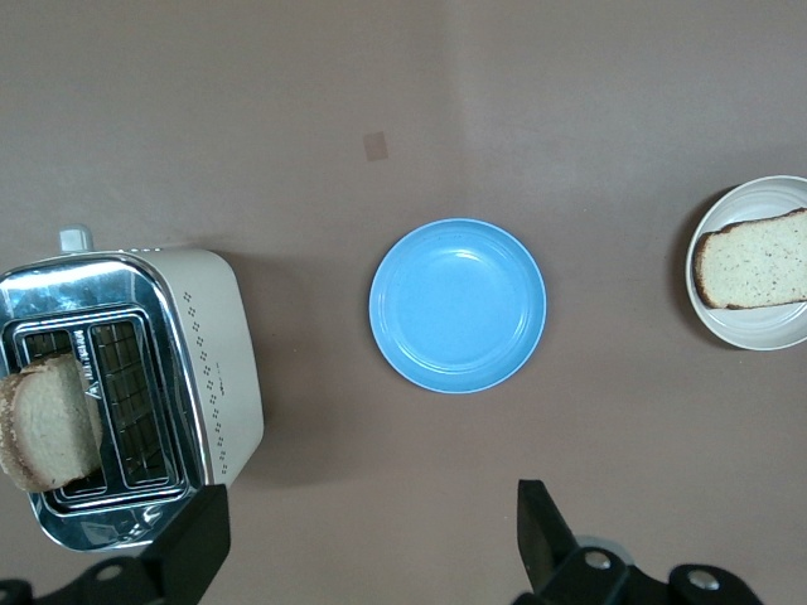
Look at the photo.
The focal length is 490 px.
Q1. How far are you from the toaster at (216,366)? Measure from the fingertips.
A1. 32.5 cm.

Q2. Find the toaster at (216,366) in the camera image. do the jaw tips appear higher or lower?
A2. Lower.

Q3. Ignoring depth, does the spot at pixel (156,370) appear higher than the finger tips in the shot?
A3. Yes.

